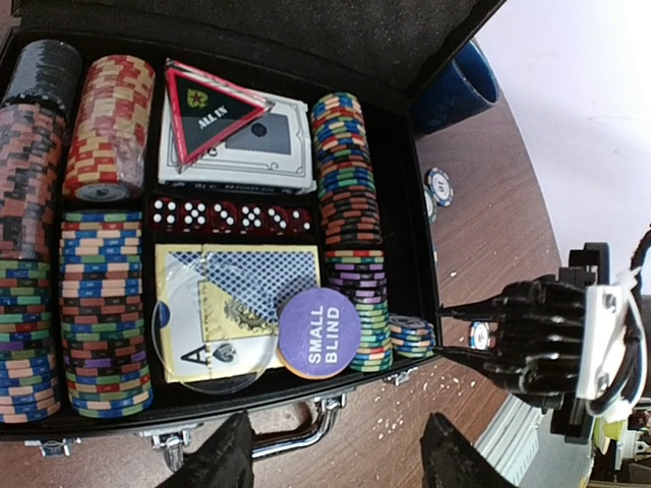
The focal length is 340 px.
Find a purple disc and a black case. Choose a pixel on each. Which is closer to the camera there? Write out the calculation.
Purple disc: pixel (319, 332), depth: about 17.4 cm
Black case: pixel (376, 50), depth: about 22.2 cm
Comparison: 17.4 < 22.2
Closer to the camera: purple disc
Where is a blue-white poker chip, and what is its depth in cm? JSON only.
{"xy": [437, 178], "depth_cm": 33.0}
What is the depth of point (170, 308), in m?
0.14
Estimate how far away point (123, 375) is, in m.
0.11
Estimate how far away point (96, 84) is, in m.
0.12
